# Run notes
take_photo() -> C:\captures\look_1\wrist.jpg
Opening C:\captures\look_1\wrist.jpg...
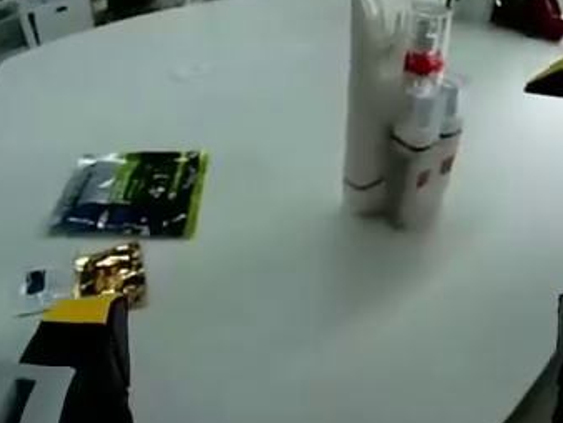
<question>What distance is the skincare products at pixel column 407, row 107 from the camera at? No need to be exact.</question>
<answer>Roughly 215 mm from the viewpoint.</answer>
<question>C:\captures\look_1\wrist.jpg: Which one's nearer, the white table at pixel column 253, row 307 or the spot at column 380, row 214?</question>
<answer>The white table at pixel column 253, row 307, it seems.</answer>
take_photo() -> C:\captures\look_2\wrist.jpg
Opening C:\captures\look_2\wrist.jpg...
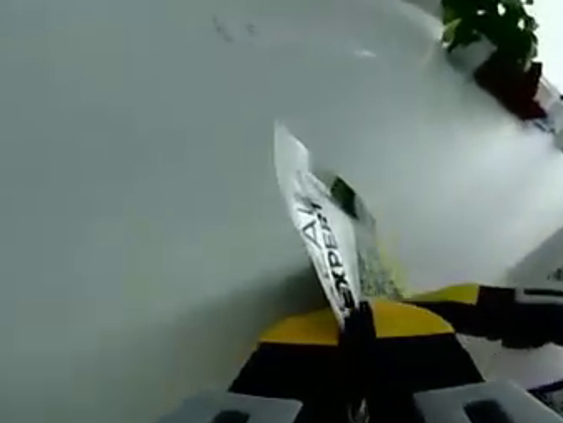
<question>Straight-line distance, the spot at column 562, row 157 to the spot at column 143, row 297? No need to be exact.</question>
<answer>Around 1287 mm, point to point.</answer>
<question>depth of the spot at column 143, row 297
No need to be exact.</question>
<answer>The depth is 144 mm.</answer>
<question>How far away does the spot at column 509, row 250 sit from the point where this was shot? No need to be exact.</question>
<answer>Depth: 320 mm.</answer>
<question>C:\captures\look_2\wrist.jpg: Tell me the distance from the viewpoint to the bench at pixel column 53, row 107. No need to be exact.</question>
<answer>Its depth is about 173 mm.</answer>
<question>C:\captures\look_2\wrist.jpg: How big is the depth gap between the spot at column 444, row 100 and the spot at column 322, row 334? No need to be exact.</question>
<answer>It's 462 mm deeper.</answer>
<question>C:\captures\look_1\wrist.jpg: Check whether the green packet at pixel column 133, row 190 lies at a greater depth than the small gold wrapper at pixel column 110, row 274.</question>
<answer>yes</answer>
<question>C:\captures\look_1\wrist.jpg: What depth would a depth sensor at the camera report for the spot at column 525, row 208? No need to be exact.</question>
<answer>Maybe 282 mm.</answer>
